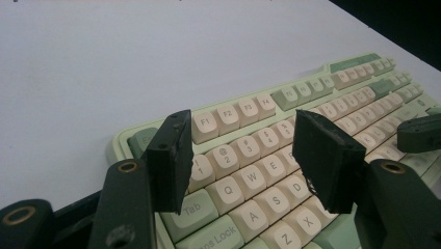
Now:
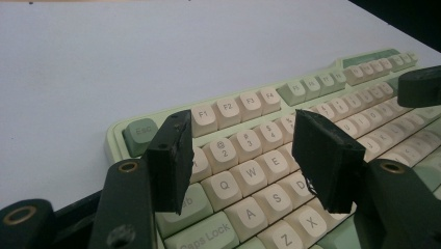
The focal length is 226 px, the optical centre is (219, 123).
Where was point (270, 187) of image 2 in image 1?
[269, 190]
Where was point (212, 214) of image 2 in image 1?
[218, 217]
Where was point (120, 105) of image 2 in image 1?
[118, 110]
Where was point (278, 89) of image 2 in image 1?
[272, 95]
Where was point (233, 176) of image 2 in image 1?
[236, 181]
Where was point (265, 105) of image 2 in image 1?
[262, 111]
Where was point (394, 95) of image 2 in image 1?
[376, 99]
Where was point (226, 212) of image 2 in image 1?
[230, 215]
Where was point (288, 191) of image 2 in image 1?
[286, 193]
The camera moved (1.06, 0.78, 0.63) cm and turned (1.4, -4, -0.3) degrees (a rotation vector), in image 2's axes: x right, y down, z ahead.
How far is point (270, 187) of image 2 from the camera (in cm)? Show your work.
Match in image 1: (269, 190)
Lens distortion: small
Without the rotation = (269, 190) rotated by (-1.4, 4, 0.3) degrees = (286, 198)
Parallax in x = 286 - 270 = 16 px
Pixels from centre = 286 - 219 = 67 px
Depth = (focal length * move right - pixels from centre * move ahead) / parallax = (226 * 1.06 - 67 * 0.63) / 16 = (239.56 - 42.21) / 16 = 197.35 / 16 = 12.3 cm
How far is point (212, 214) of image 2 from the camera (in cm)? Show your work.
Match in image 1: (218, 217)
Lens distortion: small
Without the rotation = (218, 217) rotated by (-1.4, 4, 0.3) degrees = (233, 224)
Parallax in x = 233 - 212 = 21 px
Pixels from centre = 233 - 219 = 14 px
Depth = (focal length * move right - pixels from centre * move ahead) / parallax = (226 * 1.06 - 14 * 0.63) / 21 = (239.56 - 8.82) / 21 = 230.74 / 21 = 11.0 cm
